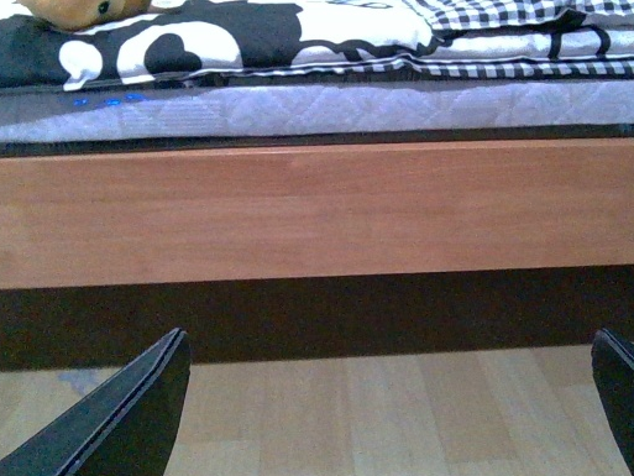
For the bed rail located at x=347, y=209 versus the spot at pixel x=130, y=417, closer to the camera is the spot at pixel x=130, y=417.
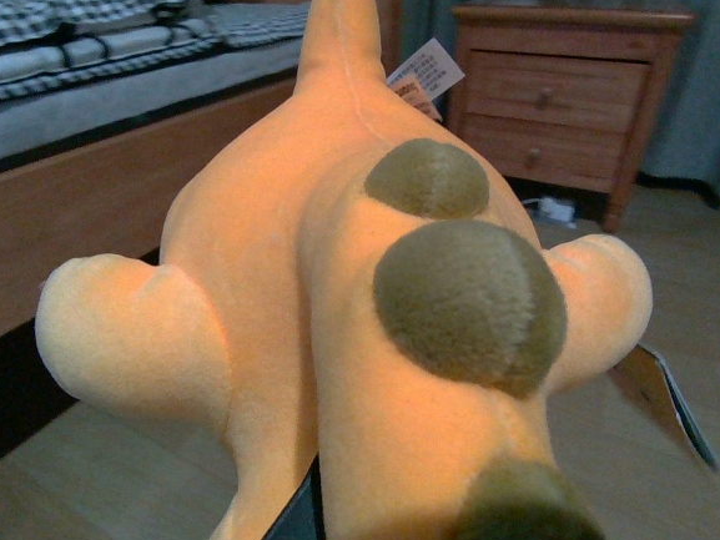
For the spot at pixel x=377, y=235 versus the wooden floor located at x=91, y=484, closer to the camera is the spot at pixel x=377, y=235.
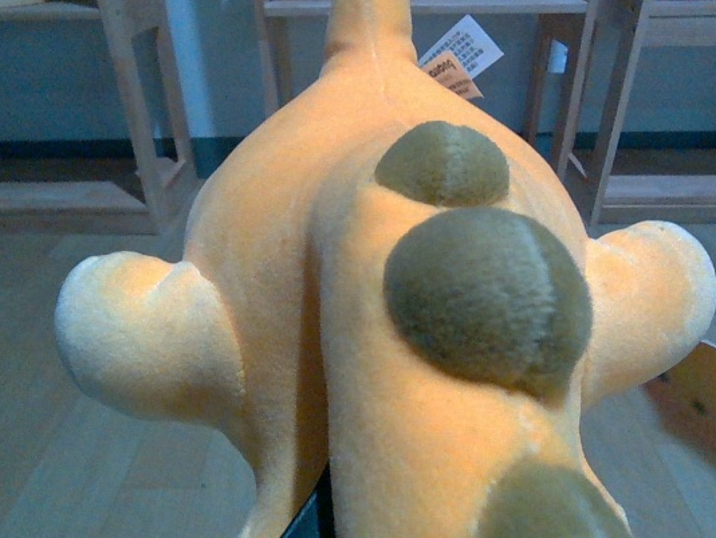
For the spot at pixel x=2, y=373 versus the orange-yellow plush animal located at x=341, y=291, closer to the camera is the orange-yellow plush animal located at x=341, y=291.
